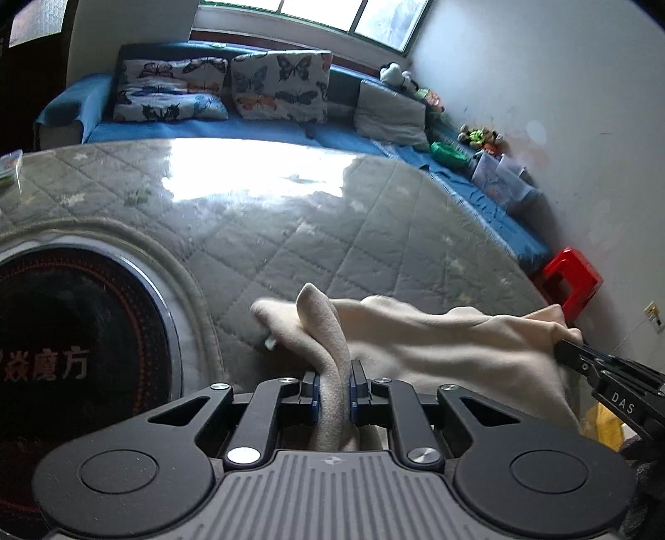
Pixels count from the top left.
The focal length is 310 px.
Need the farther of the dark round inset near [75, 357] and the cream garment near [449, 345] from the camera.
The cream garment.
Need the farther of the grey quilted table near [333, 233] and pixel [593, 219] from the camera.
Pixel [593, 219].
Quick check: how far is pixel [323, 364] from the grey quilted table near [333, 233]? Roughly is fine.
19cm.
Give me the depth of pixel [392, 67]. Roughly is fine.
187cm.
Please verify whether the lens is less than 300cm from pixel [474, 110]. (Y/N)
Y.
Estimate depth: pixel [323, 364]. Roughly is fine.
14cm.
